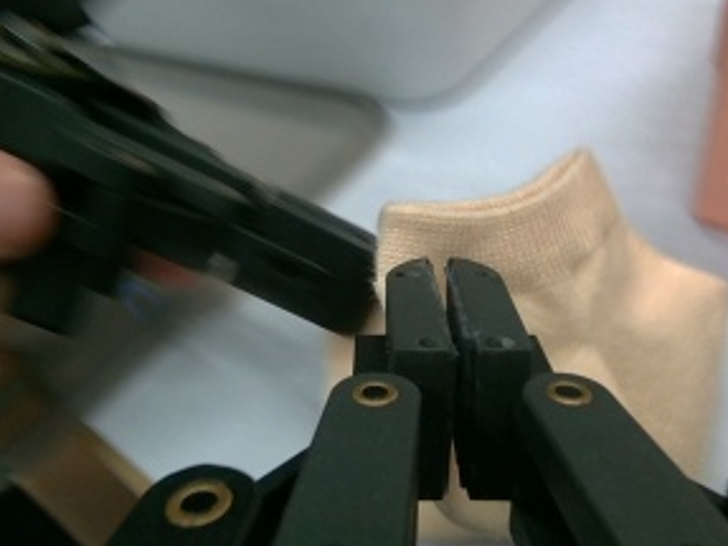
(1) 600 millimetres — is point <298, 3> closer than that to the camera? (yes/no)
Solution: yes
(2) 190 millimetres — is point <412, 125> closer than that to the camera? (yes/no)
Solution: no
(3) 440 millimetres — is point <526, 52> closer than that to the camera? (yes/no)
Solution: yes
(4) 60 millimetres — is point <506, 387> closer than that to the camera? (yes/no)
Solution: no
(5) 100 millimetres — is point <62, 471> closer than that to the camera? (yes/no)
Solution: no
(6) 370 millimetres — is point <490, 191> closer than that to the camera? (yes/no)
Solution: yes
